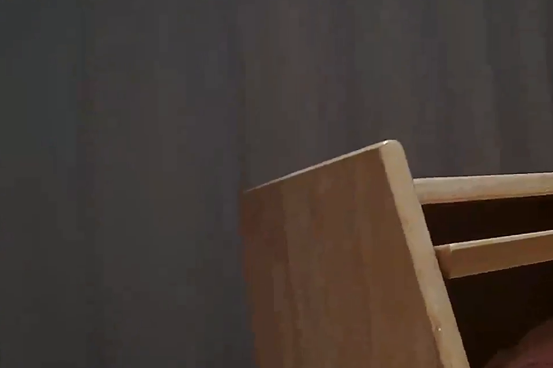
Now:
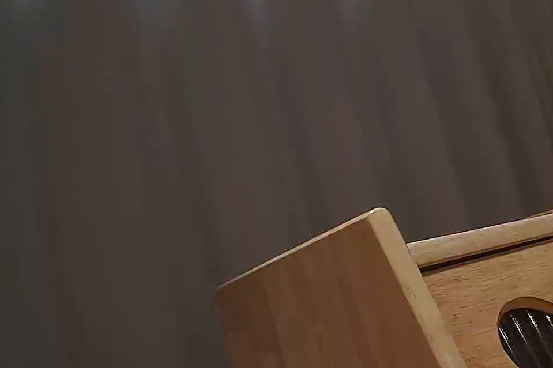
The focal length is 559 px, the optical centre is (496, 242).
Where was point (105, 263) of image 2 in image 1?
[138, 152]
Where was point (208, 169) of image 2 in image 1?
[250, 73]
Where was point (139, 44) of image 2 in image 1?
out of view
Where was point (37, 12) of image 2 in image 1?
out of view
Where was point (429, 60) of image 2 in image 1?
out of view
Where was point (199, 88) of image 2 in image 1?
out of view
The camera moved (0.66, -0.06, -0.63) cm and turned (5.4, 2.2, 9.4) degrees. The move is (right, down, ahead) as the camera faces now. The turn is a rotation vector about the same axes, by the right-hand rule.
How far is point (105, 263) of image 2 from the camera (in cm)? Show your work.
Match in image 1: (138, 152)
Lens distortion: too large to triangulate
Estimated depth ≈ 95.3 cm
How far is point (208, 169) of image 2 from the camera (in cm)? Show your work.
Match in image 1: (250, 73)
Lens distortion: too large to triangulate
Estimated depth ≈ 111.9 cm
